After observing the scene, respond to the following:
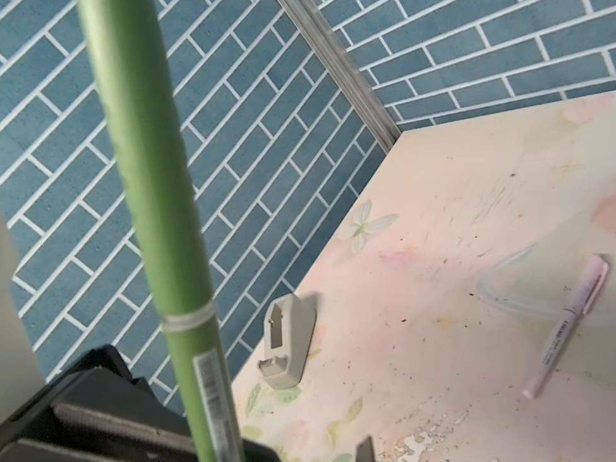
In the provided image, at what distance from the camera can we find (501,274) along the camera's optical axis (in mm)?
475

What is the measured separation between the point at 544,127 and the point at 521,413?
1.195 ft

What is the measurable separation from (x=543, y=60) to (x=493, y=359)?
1.256ft

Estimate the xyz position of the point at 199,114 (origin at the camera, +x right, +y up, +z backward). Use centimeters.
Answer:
(-17.2, 17.0, -66.5)

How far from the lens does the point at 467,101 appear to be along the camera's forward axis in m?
0.709

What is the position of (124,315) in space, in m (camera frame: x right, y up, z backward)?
(-0.276, -0.120, -0.616)

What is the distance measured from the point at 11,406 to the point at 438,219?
54.5cm

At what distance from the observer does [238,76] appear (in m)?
0.700

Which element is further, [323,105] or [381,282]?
[323,105]

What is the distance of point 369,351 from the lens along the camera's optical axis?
52.2 cm

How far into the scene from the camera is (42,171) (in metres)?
0.547

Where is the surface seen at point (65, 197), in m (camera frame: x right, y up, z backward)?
(-0.336, 0.042, -0.563)

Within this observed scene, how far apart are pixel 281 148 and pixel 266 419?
0.416 metres

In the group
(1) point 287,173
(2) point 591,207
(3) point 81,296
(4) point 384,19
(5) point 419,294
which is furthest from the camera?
(1) point 287,173

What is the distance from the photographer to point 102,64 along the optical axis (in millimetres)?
68

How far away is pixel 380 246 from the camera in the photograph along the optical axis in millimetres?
643

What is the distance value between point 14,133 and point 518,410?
24.97 inches

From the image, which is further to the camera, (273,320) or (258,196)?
(258,196)

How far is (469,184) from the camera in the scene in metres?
0.607

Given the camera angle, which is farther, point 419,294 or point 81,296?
point 81,296

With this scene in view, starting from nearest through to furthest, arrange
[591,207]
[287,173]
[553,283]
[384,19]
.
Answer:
[553,283] → [591,207] → [384,19] → [287,173]

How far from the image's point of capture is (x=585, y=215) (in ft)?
1.504

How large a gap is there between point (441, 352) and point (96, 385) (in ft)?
1.289
